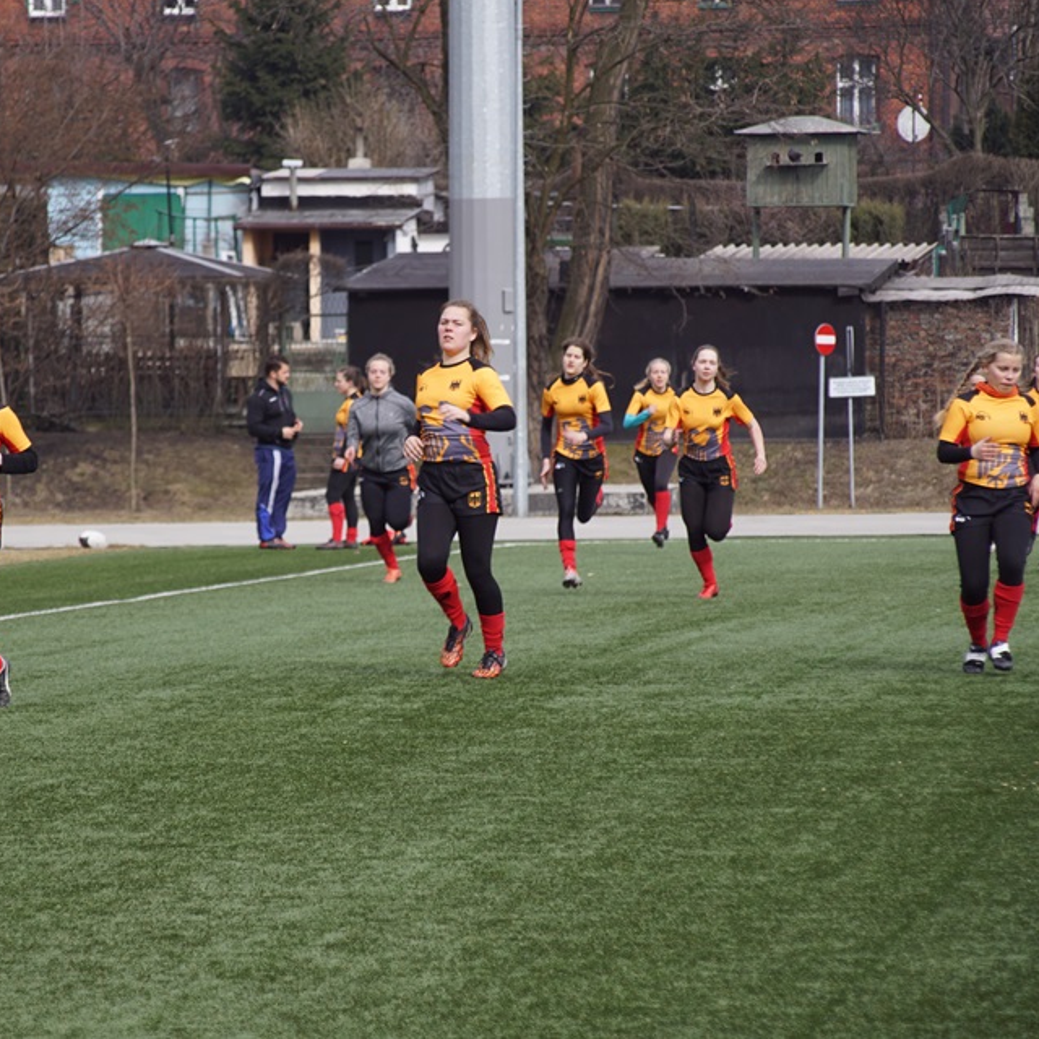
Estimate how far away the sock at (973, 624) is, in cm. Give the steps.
Endpoints: (974, 604), (981, 649)
Real span ≈ 21.6 cm
Apparent span = √((981 − 974)² + (649 − 604)²) = 46 px
Focal length ≈ 8070 px
Depth = focal length × real span / apparent span = 8070 × 21.6 / 46 = 3789.4 cm
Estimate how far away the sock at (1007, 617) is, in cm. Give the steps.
Endpoints: (1003, 582), (1001, 643)
Real span ≈ 28.8 cm
Apparent span = √((1003 − 1001)² + (643 − 582)²) = 61 px
Depth = focal length × real span / apparent span = 8070 × 28.8 / 61 = 3810.1 cm
